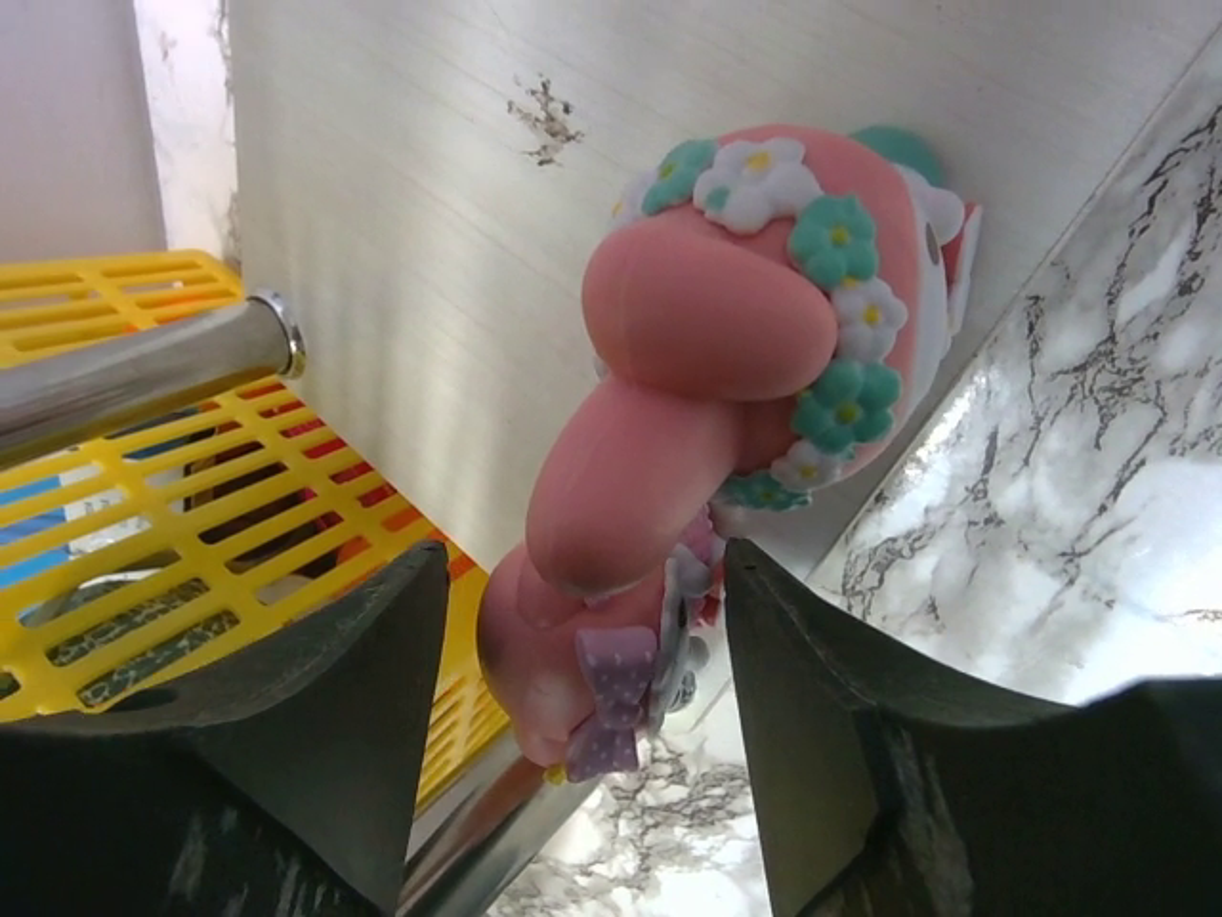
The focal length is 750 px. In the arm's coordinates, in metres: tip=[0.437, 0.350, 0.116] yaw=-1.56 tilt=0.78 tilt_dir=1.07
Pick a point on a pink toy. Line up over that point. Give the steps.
Pink toy: pixel (774, 295)
Going straight down, the gripper lands at: (585, 561)
Error right in the picture ≈ 0.050 m
Error up in the picture ≈ 0.069 m
Picture right, in the arm's axes = (cos(yaw), sin(yaw)) = (cos(-1.56), sin(-1.56)) = (0.011, -1.000)
Picture up, in the arm's axes = (-sin(yaw), cos(yaw)) = (1.000, 0.011)
Move = error right * picture right + error up * picture up = 0.050 * (0.011, -1.000) + 0.069 * (1.000, 0.011) = (0.070, -0.049) m
Target = tip + move = (0.437, 0.350) + (0.070, -0.049) = (0.507, 0.301) m
Distance to move = sqrt(0.070^2 + (-0.049)^2) = 0.085 m
Lined up before the move (within 0.02 m)? 0.085 >= 0.02, so no
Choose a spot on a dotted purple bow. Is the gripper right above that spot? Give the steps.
Dotted purple bow: pixel (617, 658)
Going straight down, the gripper lands at: (585, 561)
Error right in the picture ≈ 0.023 m
Error up in the picture ≈ 0.001 m
Picture right, in the arm's axes = (cos(yaw), sin(yaw)) = (cos(-1.56), sin(-1.56)) = (0.011, -1.000)
Picture up, in the arm's axes = (-sin(yaw), cos(yaw)) = (1.000, 0.011)
Move = error right * picture right + error up * picture up = 0.023 * (0.011, -1.000) + 0.001 * (1.000, 0.011) = (0.001, -0.023) m
Target = tip + move = (0.437, 0.350) + (0.001, -0.023) = (0.438, 0.327) m
Distance to move = sqrt(0.001^2 + (-0.023)^2) = 0.023 m
Lined up (within 0.02 m)? 0.023 >= 0.02, so no
